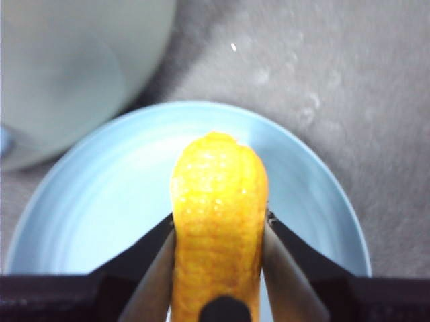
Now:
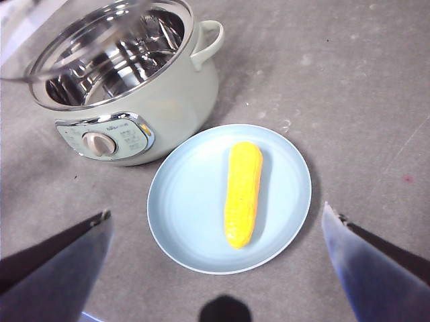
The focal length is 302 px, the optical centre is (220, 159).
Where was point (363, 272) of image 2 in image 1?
on the gripper
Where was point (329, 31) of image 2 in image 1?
out of view
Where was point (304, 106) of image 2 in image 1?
[349, 67]
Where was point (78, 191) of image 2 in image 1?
out of view
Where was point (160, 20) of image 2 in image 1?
out of view
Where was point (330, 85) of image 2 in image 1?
[406, 23]
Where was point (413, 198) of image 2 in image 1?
out of view
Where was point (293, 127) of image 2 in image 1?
[324, 114]
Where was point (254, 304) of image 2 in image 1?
out of view
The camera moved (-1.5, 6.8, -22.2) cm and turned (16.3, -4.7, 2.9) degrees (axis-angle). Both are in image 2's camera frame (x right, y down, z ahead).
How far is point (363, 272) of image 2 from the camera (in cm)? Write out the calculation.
Match in image 1: it moves with the camera, so can't triangulate
Depth by eye ≈ 9.6 cm
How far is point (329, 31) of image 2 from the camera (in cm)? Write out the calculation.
Match in image 1: out of view, so can't triangulate
Depth by eye ≈ 52.0 cm
